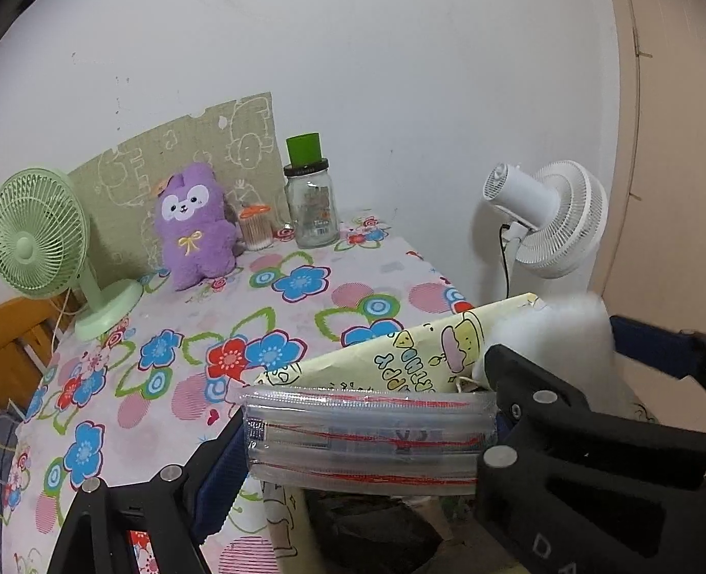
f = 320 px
[INFO] estimated depth of the surface at 488,298: 92 cm
[INFO] estimated depth of the surface at 426,190: 68 cm
[INFO] estimated depth of the surface at 450,249: 79 cm
[INFO] estimated depth of the surface at 239,516: 18 cm
[INFO] estimated depth of the surface at 350,152: 60 cm
